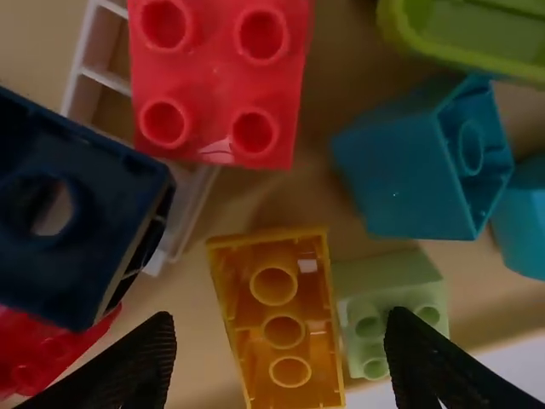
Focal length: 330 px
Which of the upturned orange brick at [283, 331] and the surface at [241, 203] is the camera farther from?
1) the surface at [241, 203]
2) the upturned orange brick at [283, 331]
1

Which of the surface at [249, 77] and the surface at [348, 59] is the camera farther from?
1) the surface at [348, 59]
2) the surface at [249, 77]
1

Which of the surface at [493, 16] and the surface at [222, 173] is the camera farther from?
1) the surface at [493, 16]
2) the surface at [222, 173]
2

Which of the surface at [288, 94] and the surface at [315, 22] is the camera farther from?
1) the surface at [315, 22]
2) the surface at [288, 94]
1

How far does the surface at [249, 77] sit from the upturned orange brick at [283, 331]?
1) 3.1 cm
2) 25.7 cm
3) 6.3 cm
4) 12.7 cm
3

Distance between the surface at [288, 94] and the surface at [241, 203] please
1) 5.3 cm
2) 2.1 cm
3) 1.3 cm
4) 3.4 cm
1

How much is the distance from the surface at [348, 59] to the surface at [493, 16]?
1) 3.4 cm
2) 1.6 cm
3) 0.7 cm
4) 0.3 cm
1

